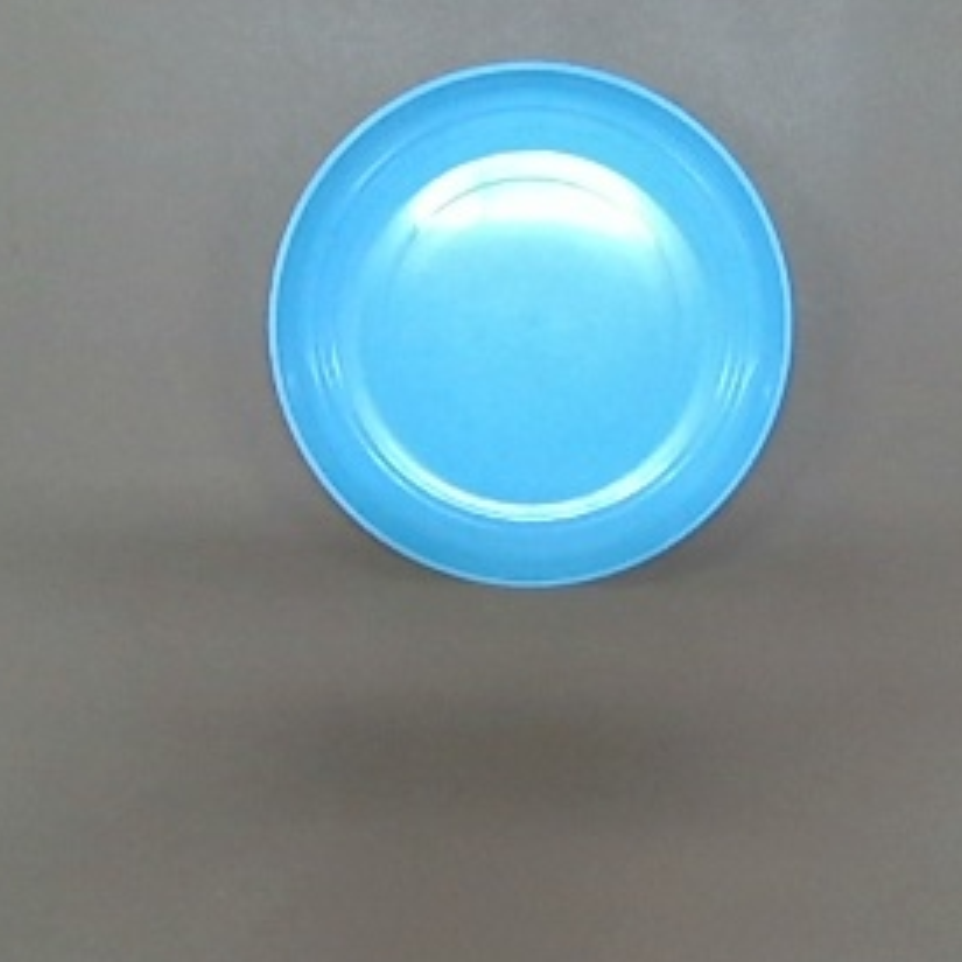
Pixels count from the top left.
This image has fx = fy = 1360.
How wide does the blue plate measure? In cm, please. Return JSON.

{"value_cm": 20}

